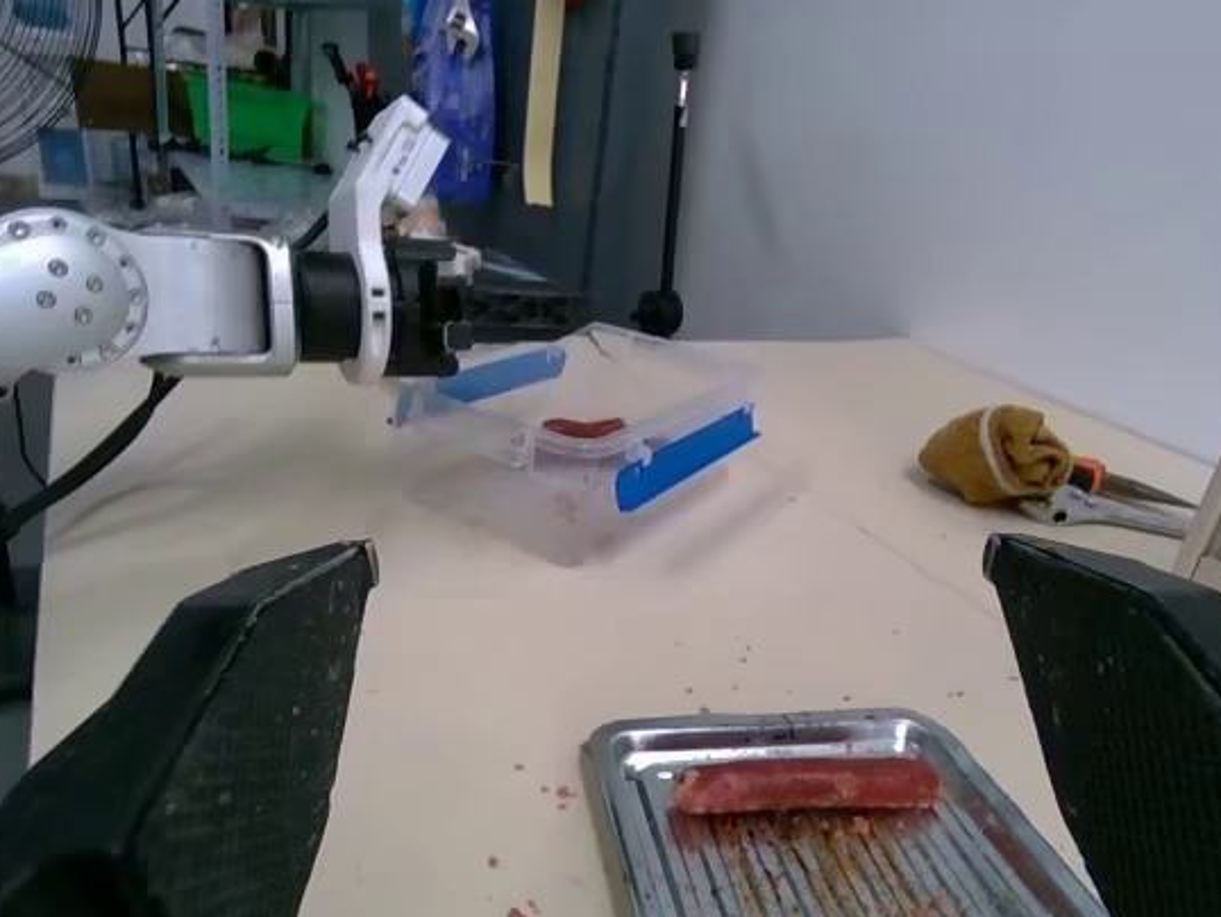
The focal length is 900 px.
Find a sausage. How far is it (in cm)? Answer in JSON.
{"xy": [804, 781], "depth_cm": 28.4}
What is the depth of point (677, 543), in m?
0.466
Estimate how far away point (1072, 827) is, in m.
0.084
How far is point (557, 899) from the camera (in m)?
0.247
